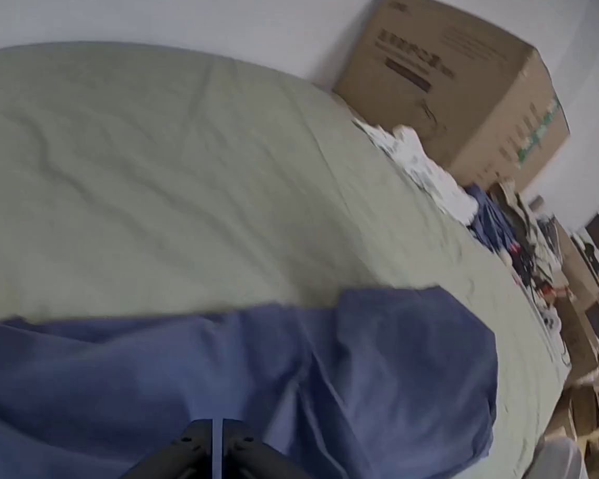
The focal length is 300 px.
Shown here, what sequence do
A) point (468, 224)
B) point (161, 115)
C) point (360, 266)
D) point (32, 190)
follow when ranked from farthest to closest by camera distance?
1. point (468, 224)
2. point (161, 115)
3. point (360, 266)
4. point (32, 190)

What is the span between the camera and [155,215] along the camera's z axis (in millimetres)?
232

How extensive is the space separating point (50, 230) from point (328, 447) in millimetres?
250

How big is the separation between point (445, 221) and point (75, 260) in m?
0.633

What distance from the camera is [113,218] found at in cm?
20.8

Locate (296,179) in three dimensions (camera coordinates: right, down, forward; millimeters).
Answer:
(-1, -77, 385)

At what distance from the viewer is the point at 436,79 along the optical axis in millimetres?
735

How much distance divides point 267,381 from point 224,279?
0.086 meters

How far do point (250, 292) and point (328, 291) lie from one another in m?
0.078

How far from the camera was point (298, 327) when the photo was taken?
0.206 metres

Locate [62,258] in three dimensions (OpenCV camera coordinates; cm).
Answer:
(-16.4, 0.7, 16.2)

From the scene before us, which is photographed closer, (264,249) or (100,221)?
(100,221)

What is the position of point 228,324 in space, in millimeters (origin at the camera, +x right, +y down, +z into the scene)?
(-46, 55, 185)

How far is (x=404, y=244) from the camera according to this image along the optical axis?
1.358 ft

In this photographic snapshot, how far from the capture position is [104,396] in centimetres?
11.5

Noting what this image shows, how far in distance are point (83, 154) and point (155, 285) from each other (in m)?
0.184

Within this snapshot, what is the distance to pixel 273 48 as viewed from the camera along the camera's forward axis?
0.909 m

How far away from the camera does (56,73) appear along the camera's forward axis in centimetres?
37.5

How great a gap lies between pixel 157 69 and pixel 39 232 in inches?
20.15

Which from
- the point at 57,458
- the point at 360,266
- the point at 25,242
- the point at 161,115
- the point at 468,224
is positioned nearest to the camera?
the point at 57,458

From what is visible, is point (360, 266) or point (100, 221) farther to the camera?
point (360, 266)

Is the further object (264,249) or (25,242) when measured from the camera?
(264,249)

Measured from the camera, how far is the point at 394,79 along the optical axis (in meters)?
0.863
